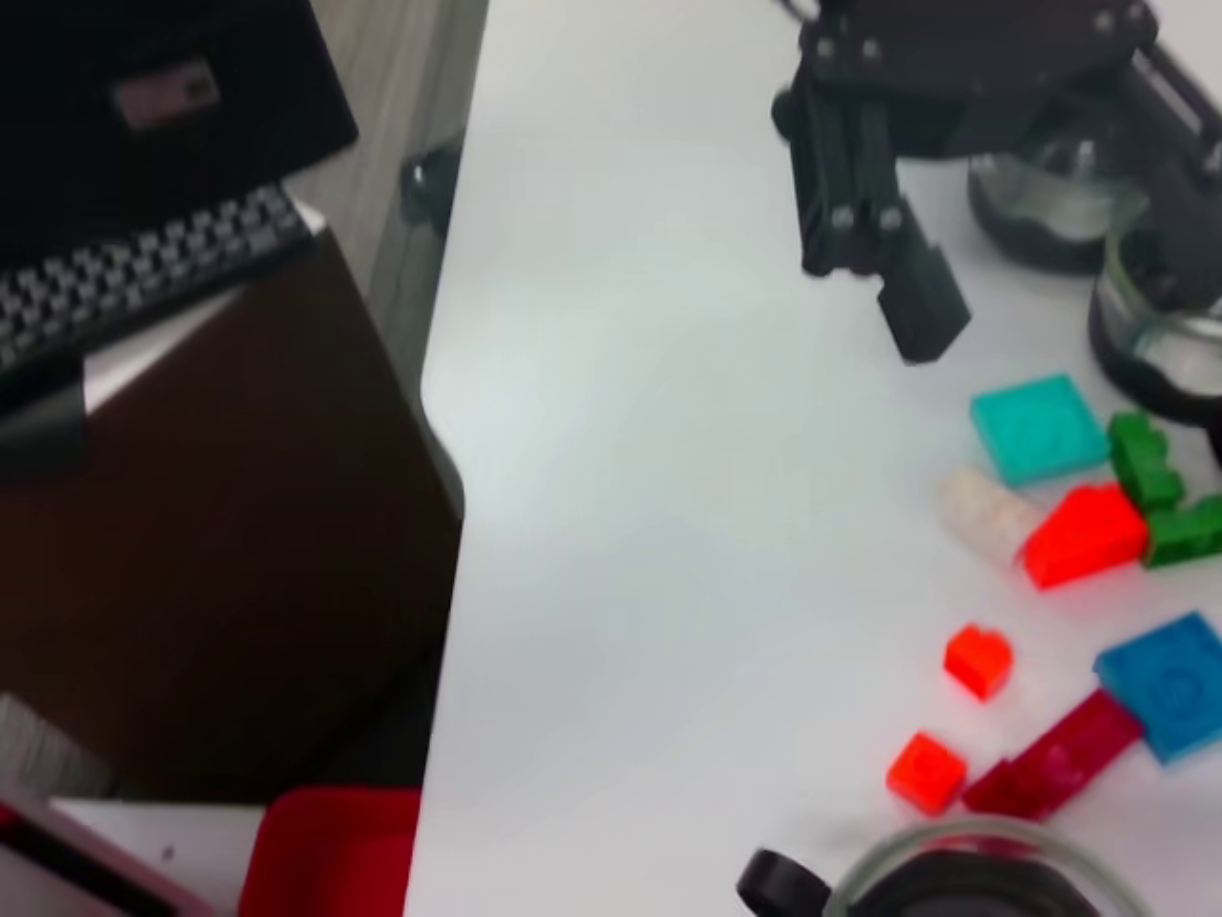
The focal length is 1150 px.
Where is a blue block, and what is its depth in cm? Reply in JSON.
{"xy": [1037, 428], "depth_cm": 36.2}
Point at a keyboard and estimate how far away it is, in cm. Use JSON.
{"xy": [69, 304], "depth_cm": 73.7}
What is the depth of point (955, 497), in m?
0.352
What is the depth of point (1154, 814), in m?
0.301
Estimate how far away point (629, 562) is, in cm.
36.6
